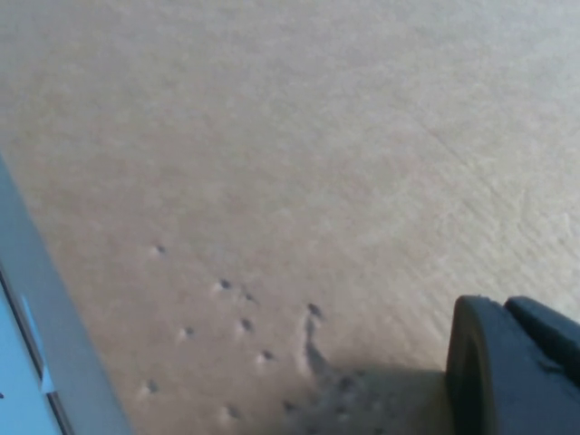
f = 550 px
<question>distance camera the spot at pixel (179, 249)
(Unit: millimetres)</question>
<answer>130 millimetres</answer>
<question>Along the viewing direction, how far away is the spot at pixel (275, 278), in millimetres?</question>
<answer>129 millimetres</answer>
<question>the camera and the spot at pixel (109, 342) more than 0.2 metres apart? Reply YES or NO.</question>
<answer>NO</answer>
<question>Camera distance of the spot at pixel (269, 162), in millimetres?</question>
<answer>151 millimetres</answer>
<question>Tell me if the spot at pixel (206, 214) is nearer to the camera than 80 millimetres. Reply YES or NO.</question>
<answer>NO</answer>
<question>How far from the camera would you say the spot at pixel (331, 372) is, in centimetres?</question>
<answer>11.7 centimetres</answer>
